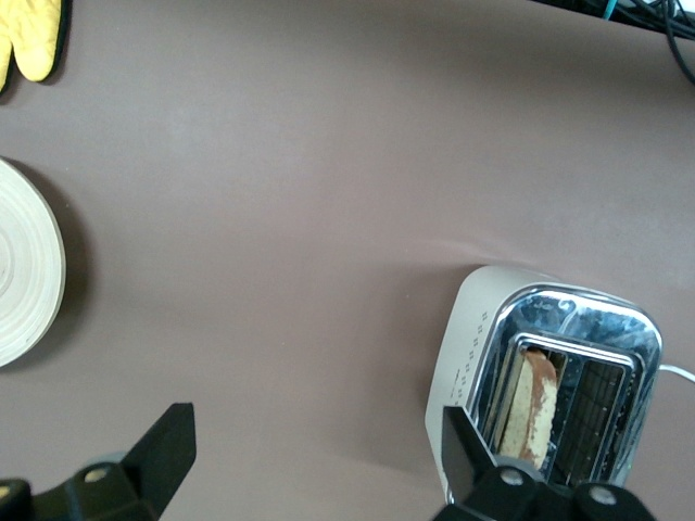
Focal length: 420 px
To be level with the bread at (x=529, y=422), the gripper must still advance 0.174 m.
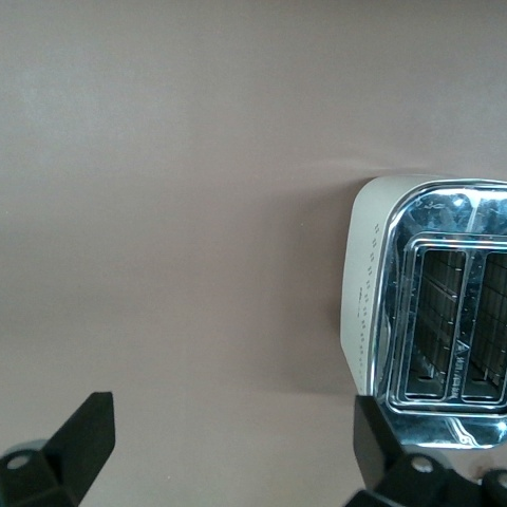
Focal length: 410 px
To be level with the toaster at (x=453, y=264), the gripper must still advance 0.200 m.
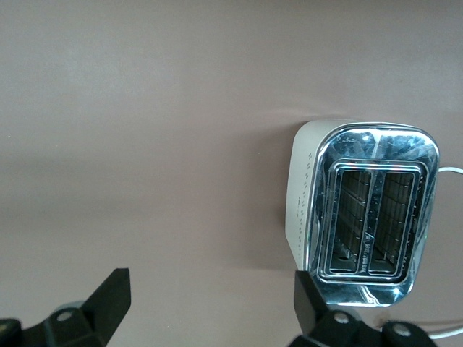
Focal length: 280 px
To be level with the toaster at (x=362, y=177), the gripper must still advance 0.199 m.
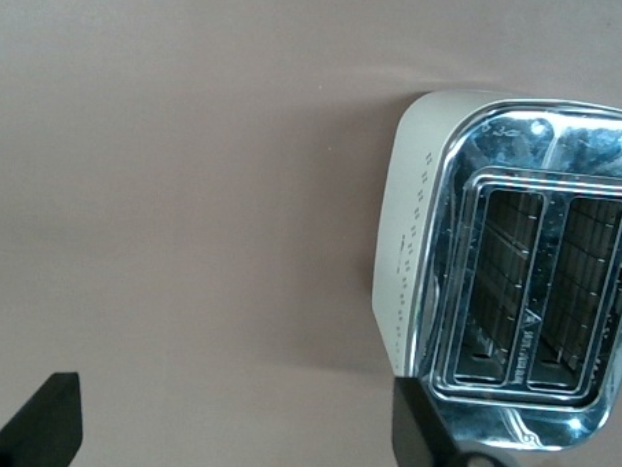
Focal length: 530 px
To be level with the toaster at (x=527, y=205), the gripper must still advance 0.194 m.
